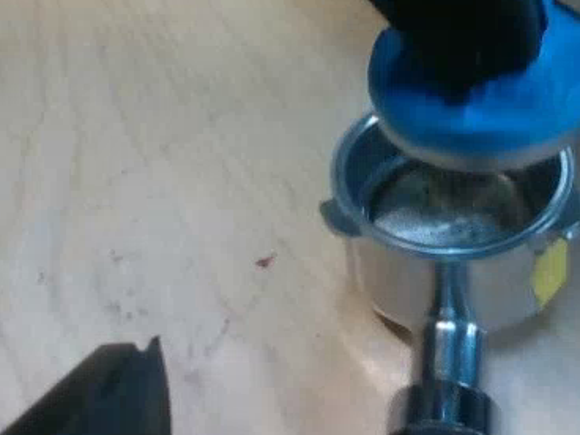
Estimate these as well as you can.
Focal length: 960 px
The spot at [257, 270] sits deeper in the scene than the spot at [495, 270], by 2 inches.
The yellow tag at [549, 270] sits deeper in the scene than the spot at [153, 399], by 4 inches.
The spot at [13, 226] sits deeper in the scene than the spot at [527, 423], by 2 inches.
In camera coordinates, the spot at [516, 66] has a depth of 7 inches.
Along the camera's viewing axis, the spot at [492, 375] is 9 inches out.
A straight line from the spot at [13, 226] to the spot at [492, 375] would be 5 inches long.
